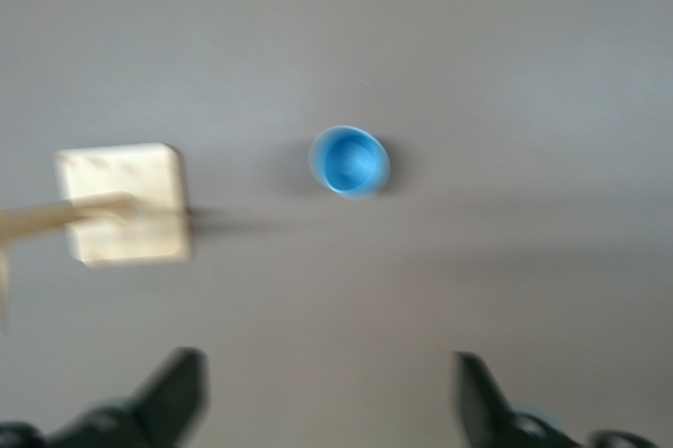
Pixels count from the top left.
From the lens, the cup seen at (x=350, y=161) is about 59.2 cm away.
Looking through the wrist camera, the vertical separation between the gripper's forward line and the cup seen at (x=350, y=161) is 9.9 cm up.
